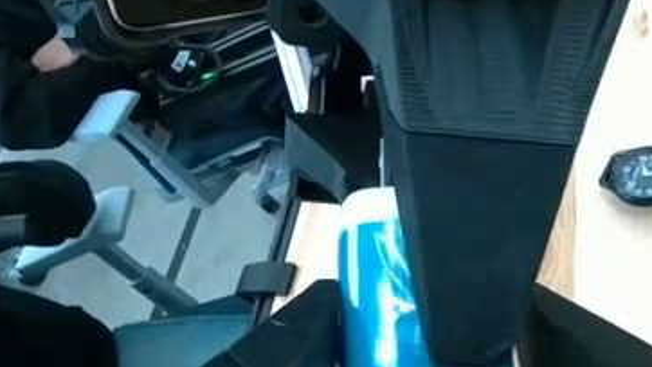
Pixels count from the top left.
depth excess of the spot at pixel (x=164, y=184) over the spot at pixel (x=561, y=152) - 135.5 centimetres.
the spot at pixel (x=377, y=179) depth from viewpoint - 14.2 centimetres.
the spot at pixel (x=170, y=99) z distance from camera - 73.9 centimetres.
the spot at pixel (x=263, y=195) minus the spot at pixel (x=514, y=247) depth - 186.2 centimetres.
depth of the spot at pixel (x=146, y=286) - 108.0 centimetres.
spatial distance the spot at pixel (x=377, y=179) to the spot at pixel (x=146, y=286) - 101.3 centimetres.
